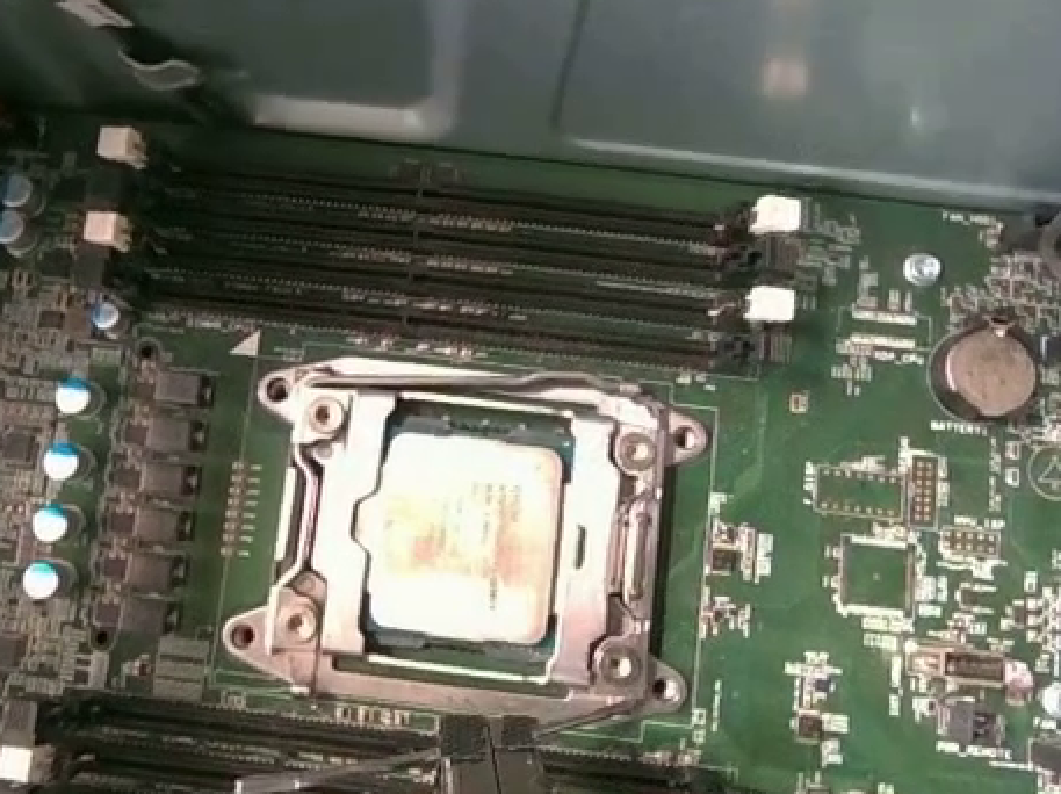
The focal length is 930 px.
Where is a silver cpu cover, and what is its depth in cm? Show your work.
Position in the image: (497, 542)
Edge pixels: (282, 522), (654, 556)
Size in pixels = sqrt((654 - 282)^2 + (556 - 522)^2) = 374 px
Physical size ≈ 8.2 cm
Depth = focal length * physical size / size in pixels = 930 * 8.2 / 374 = 20.4 cm
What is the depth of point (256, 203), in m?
0.218
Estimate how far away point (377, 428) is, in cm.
20.5
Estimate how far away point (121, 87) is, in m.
0.212
